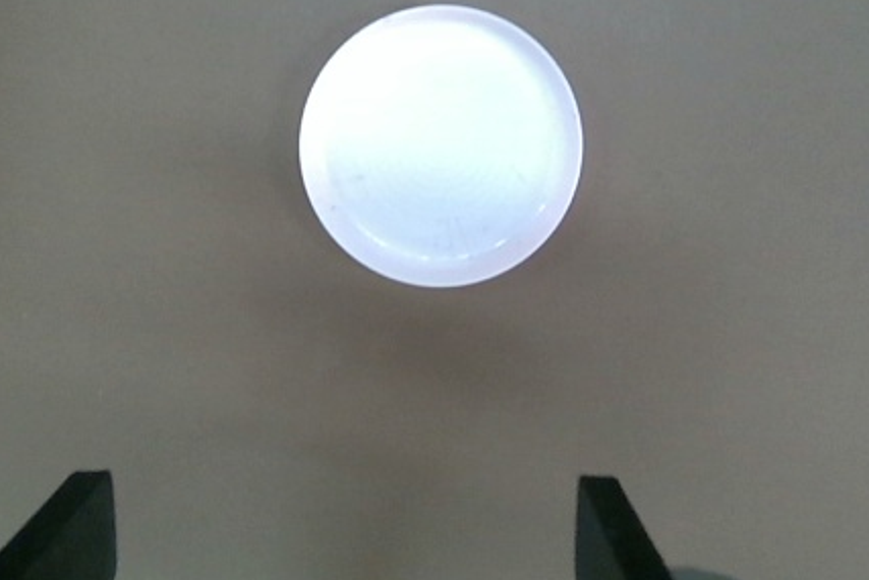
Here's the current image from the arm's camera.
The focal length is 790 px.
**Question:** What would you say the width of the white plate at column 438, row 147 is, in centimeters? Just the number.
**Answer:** 18.6

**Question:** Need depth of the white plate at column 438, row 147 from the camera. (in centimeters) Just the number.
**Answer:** 52.8

